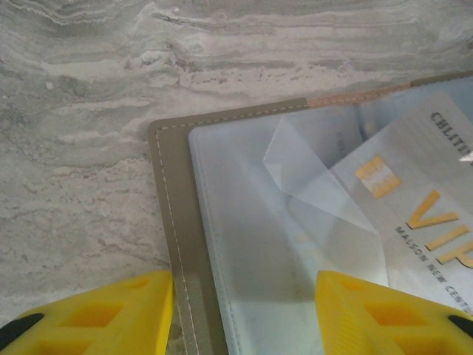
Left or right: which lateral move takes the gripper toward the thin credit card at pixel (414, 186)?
Right.
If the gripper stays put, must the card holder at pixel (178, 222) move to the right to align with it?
Yes.
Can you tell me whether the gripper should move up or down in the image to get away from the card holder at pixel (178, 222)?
Down.
